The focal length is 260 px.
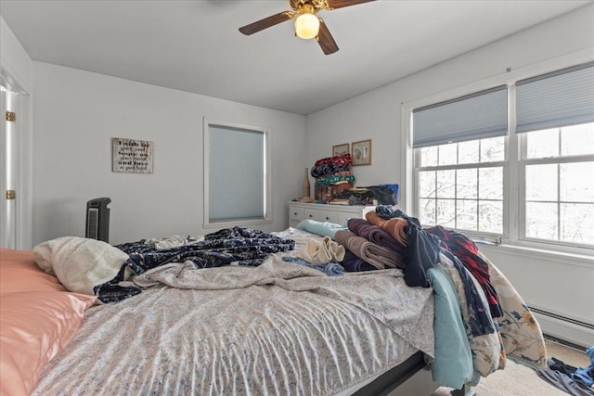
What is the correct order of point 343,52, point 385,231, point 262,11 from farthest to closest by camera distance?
point 343,52 → point 262,11 → point 385,231

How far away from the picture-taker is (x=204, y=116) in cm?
361

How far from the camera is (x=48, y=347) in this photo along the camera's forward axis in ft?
2.05

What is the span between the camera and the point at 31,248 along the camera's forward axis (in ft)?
8.55

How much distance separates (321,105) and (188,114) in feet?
6.37

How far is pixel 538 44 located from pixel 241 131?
3377mm

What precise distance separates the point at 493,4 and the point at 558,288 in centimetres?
220

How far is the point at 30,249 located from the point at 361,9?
12.1 feet

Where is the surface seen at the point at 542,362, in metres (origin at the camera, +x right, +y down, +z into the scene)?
(1.13, 0.75, 1.21)

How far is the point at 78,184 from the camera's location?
2844 millimetres

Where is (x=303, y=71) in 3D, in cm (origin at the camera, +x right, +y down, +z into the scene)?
(8, -142, 297)

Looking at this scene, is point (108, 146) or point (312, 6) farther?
point (108, 146)

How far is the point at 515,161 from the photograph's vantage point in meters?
2.33

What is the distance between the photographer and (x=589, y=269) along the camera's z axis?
192 centimetres

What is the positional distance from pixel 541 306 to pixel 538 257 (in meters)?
0.39

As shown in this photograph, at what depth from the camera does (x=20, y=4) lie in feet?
6.13

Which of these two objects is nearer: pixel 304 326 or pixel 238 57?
pixel 304 326

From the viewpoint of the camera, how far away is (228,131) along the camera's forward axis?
388cm

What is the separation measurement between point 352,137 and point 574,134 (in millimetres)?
2228

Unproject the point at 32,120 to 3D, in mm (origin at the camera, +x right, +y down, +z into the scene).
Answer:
(-2616, -770, 2602)

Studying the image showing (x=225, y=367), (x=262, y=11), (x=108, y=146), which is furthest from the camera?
(x=108, y=146)

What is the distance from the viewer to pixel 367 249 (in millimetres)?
1371
